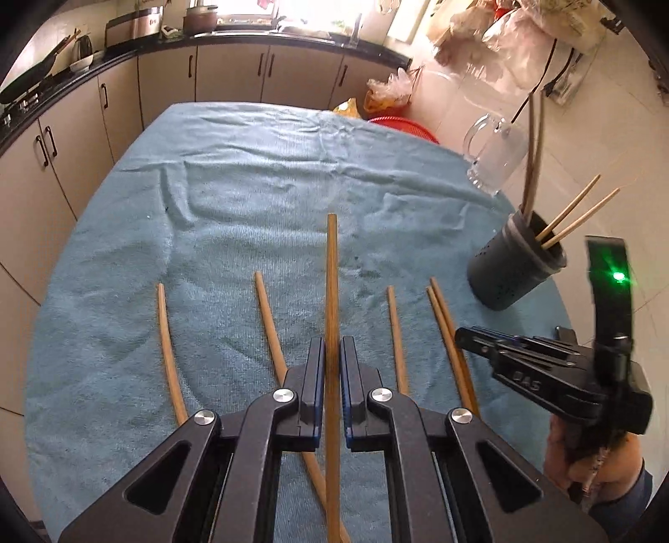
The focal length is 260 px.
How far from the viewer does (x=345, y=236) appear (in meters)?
0.25

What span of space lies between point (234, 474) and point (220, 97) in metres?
1.50

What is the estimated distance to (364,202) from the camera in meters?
0.29

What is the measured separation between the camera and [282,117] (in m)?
0.36

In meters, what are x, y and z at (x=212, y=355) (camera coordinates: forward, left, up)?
(0.156, 0.082, -0.052)

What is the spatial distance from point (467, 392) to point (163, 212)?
0.33 metres

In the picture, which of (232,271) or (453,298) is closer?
(232,271)

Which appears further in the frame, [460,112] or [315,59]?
[315,59]

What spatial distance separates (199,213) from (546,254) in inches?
12.93

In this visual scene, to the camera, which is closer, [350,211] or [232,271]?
[232,271]

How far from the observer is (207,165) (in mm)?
255

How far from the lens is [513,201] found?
543 millimetres

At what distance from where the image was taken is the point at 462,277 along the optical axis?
266 millimetres

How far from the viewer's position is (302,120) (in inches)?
14.63

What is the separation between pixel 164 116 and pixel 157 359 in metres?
0.40

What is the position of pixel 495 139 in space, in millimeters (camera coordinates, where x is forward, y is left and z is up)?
(359, -307, 260)

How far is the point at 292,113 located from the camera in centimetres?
37.8

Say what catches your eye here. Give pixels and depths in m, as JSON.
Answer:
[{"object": "blue towel", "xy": [251, 176], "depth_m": 0.262}]
